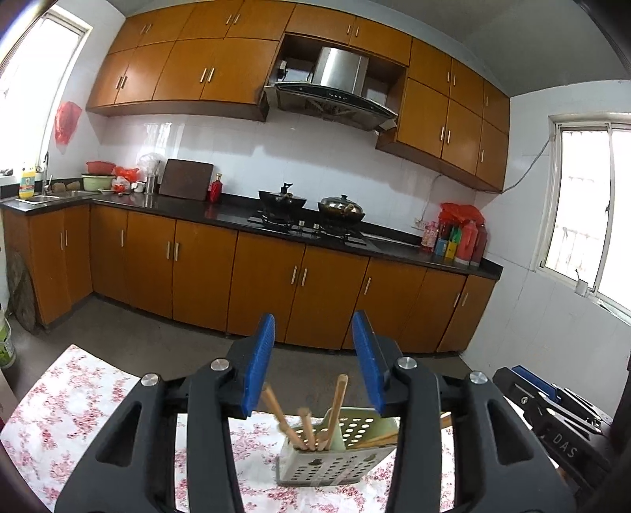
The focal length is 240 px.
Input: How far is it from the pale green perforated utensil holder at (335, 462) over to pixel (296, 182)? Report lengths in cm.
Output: Roughly 173.7 cm.
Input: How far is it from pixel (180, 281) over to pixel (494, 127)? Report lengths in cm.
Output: Roughly 260.0 cm.
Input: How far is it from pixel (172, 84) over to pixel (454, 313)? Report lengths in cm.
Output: Roughly 256.0 cm.
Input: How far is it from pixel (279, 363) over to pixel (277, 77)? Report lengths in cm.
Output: Roughly 196.3 cm.
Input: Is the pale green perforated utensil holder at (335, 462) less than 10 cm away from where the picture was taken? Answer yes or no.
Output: No
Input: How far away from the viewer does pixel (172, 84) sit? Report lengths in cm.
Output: I'd say 111.3 cm.
